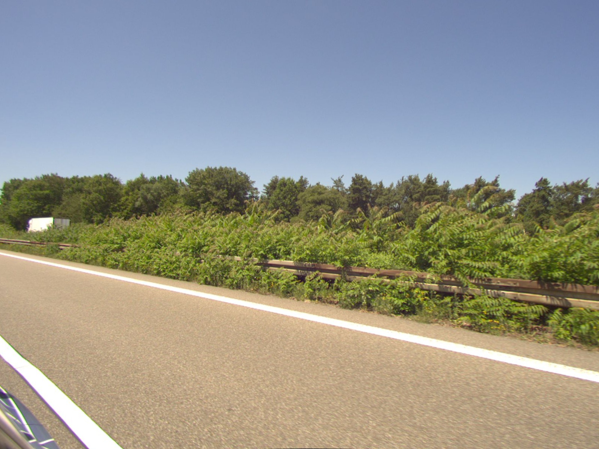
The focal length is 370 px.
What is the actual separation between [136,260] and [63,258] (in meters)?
8.02

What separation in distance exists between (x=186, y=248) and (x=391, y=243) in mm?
6445

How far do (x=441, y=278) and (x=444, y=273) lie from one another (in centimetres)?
15

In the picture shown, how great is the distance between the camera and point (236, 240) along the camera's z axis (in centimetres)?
1039

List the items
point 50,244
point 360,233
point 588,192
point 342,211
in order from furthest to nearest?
point 588,192
point 50,244
point 342,211
point 360,233

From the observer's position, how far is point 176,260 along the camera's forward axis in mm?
11386

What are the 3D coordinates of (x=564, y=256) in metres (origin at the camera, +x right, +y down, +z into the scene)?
(4.51, 0.53, 6.20)

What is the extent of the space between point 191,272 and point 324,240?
4.06 metres

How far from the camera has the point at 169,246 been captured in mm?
12752

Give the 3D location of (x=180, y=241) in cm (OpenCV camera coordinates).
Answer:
(-394, 57, 1256)

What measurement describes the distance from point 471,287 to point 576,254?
1491 mm

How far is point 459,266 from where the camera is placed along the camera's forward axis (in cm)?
608

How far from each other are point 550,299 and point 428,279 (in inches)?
72.4

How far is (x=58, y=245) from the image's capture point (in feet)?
67.1

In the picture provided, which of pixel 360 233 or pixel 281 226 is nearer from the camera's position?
pixel 360 233

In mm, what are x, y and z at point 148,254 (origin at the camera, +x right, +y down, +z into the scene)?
(-4957, 944, 12439)

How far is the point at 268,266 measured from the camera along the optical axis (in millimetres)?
9167

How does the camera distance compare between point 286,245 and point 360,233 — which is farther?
point 286,245

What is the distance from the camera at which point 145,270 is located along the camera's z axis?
12266 millimetres

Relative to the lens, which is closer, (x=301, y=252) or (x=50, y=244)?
(x=301, y=252)

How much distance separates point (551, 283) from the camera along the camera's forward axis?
5.09m

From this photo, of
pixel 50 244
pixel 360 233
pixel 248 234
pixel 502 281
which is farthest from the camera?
pixel 50 244

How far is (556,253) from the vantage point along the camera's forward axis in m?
5.38
